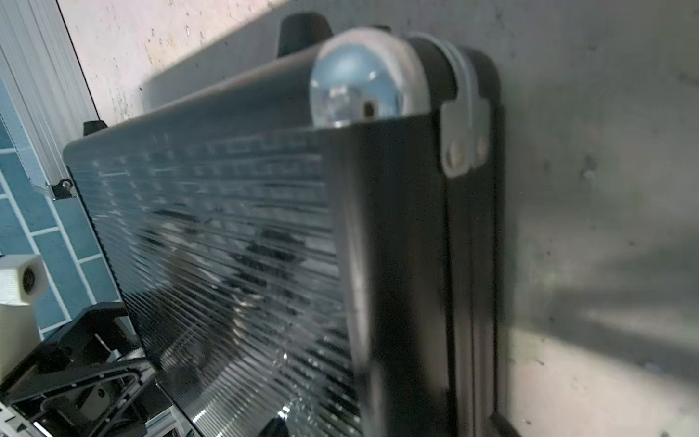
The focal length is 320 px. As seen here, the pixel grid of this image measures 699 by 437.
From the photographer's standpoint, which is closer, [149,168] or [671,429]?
[671,429]

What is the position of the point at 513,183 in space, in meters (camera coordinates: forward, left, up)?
(0.102, -0.053, 0.010)

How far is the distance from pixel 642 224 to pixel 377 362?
0.079 metres

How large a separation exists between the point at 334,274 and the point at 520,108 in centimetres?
7.2

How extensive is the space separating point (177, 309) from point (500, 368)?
6.76 inches

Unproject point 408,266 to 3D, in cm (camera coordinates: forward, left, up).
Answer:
(7.2, -1.4, -1.0)

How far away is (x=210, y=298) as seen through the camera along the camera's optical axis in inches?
5.91

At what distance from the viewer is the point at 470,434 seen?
90 millimetres

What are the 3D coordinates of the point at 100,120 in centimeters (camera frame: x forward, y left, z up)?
(38.8, 27.3, 10.0)

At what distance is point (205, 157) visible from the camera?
117mm

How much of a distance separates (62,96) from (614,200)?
477mm

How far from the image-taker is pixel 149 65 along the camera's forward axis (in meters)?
0.272

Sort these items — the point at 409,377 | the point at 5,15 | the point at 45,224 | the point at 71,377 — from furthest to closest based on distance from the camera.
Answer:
1. the point at 45,224
2. the point at 5,15
3. the point at 71,377
4. the point at 409,377

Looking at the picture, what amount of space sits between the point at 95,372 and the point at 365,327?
282mm

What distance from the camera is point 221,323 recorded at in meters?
0.149

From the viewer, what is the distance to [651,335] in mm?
86

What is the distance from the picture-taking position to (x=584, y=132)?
0.086 metres

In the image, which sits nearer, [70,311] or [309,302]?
[309,302]

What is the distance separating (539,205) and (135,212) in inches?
7.93

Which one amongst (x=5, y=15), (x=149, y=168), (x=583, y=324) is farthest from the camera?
(x=5, y=15)

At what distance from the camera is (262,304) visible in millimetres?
116

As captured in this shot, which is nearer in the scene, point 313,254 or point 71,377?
point 313,254

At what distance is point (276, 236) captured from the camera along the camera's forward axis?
0.098 meters
